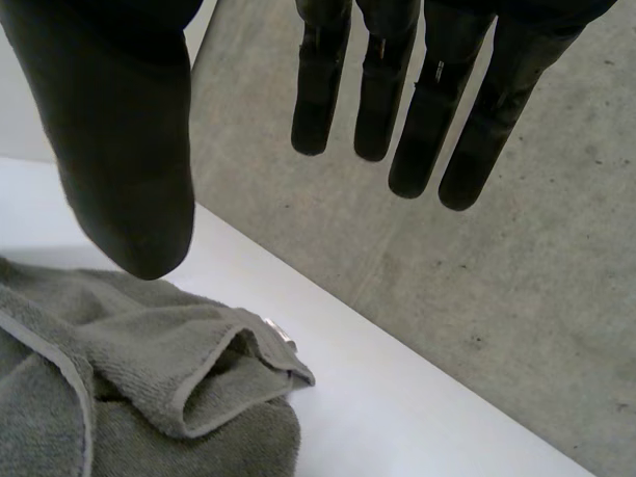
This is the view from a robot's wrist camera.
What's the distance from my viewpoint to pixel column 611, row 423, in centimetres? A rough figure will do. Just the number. 57
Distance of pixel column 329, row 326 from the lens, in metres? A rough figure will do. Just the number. 0.64
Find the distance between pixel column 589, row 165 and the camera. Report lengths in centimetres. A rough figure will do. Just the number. 57
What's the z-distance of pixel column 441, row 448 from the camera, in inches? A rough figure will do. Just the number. 19
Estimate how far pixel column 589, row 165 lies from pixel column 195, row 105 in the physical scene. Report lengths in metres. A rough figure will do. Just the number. 0.77
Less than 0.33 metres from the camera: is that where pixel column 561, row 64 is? no
